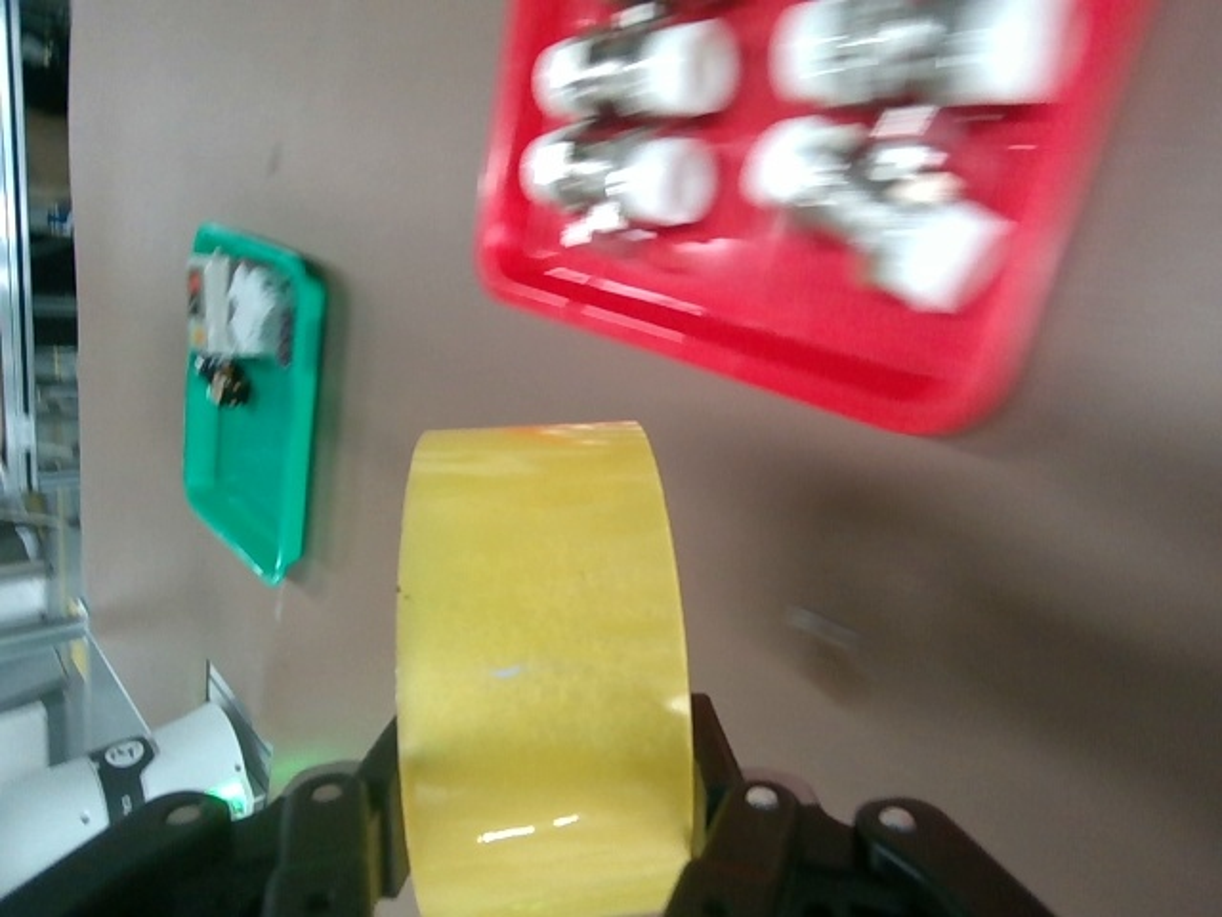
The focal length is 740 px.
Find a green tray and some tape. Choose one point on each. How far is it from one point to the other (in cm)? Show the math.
Green tray: at (243, 453), depth ≈ 81.8 cm
Tape: at (545, 717), depth ≈ 12.3 cm
Difference across the image ≈ 40.6 cm
Depth difference = 81.8 − 12.3 = 69.5 cm
Straight-line distance = √(difference across the image² + depth difference²) = √(40.6² + 69.5²) = 80.5 cm
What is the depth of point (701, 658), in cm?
43.3
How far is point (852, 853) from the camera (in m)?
0.11
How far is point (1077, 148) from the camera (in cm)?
28.7
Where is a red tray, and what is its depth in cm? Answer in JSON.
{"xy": [736, 295], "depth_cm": 39.3}
